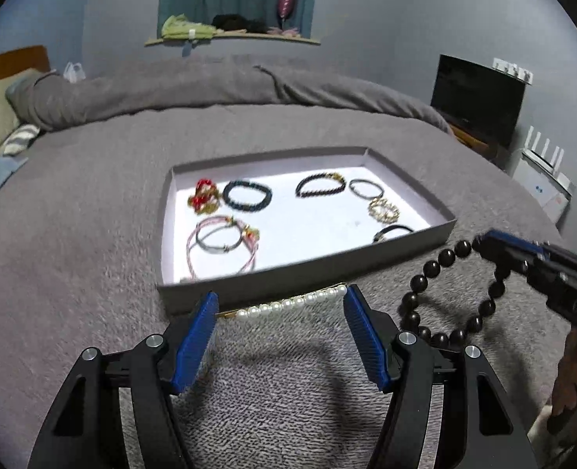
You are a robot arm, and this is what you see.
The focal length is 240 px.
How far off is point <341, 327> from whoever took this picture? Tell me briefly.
Around 16.0 cm.
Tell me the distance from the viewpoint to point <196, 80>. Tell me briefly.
Roughly 60.8 cm.
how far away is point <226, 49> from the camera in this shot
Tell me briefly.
163.9 cm.
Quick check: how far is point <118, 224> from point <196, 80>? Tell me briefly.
Best guess: 61.7 cm.
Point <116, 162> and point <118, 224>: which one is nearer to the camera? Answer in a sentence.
Point <118, 224> is the nearer one.
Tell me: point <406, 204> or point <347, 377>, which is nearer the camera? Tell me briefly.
Point <347, 377>, I think.
